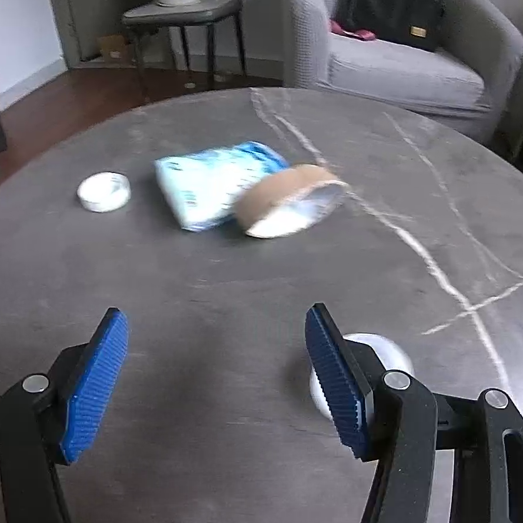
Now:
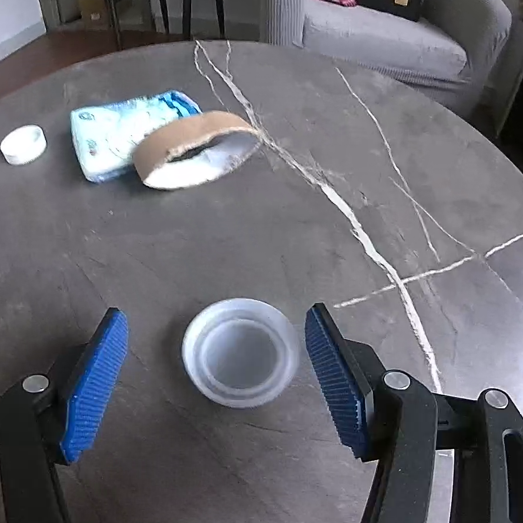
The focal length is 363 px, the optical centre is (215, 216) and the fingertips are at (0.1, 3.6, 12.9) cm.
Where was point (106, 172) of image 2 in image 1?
[205, 222]
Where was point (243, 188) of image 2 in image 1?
[332, 234]
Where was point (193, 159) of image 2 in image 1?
[286, 209]
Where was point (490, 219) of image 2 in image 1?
out of view
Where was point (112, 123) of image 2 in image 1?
[202, 174]
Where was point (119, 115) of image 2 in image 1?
[206, 165]
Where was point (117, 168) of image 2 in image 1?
[215, 218]
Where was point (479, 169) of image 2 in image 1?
[520, 203]
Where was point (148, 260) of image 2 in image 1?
[261, 305]
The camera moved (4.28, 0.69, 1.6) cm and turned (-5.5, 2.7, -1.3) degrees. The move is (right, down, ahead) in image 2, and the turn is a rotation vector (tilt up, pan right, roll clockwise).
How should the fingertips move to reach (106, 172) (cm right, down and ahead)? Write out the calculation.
Same point in image 1: (205, 222)
Lens distortion: small
With the camera's turn undone = (205, 222) rotated by (5.5, -2.7, 1.3) degrees = (188, 187)
Parallax in x = 188 − 106 = 82 px
Pixels from centre = 188 − 215 = -27 px
Depth = (focal length × move right − pixels from centre × move ahead) / parallax = (363 × 4.28 − (-27) × 1.6) / 82 = (1553.64 − (-43.2)) / 82 = 1596.84 / 82 = 19.5 cm
Right of the camera ≈ -6.0 cm
Down from the camera ≈ -2.4 cm
From the fingertips = (right, down, depth) − fingertips = (-6.0, -2.4, 19.5) − (0.1, 3.6, 12.9) = (-6.1, -6.0, 6.6) cm
Between the fingers? no
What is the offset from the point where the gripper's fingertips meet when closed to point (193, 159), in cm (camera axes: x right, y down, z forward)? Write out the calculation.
Same point in image 1: (286, 209)
Lens distortion: small
With the camera's turn undone = (286, 209) rotated by (5.5, -2.7, 1.3) degrees = (269, 176)
Parallax in x = 269 − 193 = 76 px
Pixels from centre = 269 − 215 = 54 px
Depth = (focal length × move right − pixels from centre × move ahead) / parallax = (363 × 4.28 − 54 × 1.6) / 76 = (1553.64 − 86.4) / 76 = 1467.24 / 76 = 19.3 cm
Right of the camera = (x − centre x) × depth / focal length = (193 − 215) × 19.3 / 363 = -1.2 cm
Down from the camera = (y − centre y) × depth / focal length = (159 − 216) × 19.3 / 363 = -3.0 cm
From the fingertips = (right, down, depth) − fingertips = (-1.2, -3.0, 19.3) − (0.1, 3.6, 12.9) = (-1.3, -6.6, 6.4) cm
Between the fingers? no
